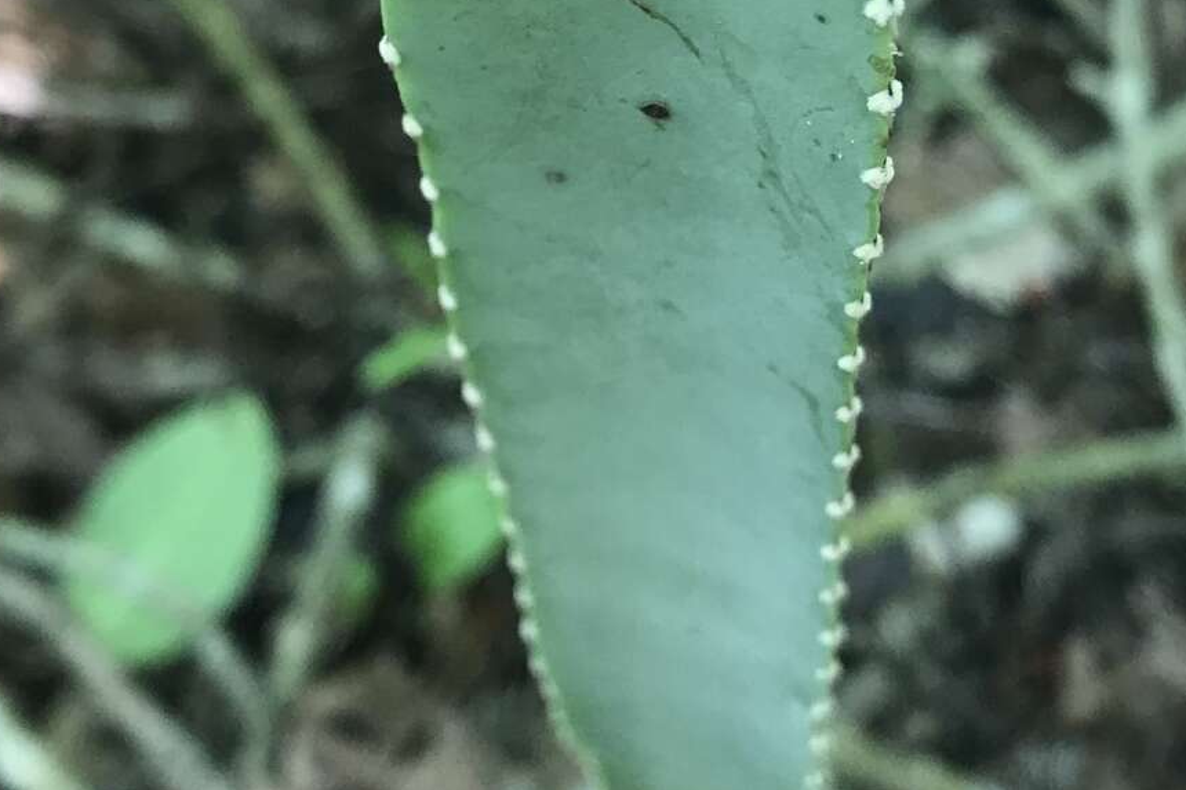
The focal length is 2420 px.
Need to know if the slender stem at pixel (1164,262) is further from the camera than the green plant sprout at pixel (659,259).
yes
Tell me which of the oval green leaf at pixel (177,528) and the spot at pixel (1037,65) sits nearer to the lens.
oval green leaf at pixel (177,528)
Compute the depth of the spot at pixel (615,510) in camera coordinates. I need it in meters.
0.311
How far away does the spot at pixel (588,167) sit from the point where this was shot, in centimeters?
27.3
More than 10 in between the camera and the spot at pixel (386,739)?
yes
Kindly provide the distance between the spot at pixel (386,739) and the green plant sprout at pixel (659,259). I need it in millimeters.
246
